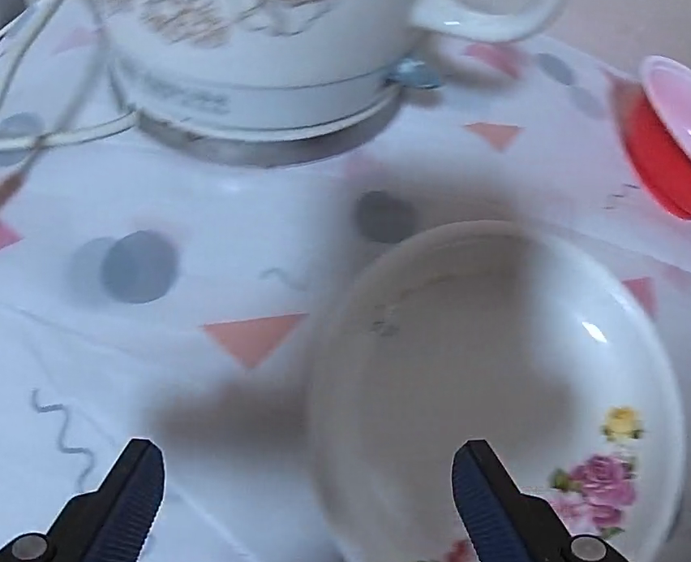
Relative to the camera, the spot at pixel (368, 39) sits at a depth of 16.8 centimetres.
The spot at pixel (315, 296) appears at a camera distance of 18.3 centimetres.
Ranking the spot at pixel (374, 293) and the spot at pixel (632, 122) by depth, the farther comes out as the spot at pixel (632, 122).
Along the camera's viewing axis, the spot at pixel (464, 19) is 17.2 centimetres out.
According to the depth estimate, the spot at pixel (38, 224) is 17.5 centimetres from the camera.
